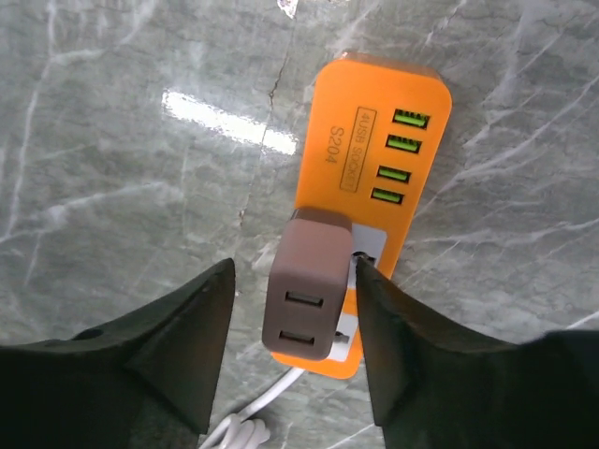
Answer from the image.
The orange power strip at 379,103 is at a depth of 13cm.
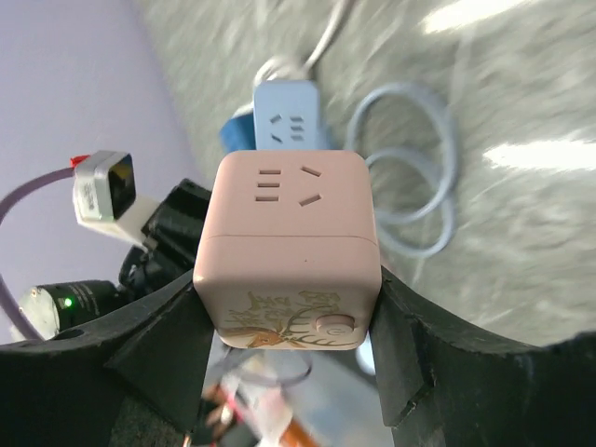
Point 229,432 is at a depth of 151cm.
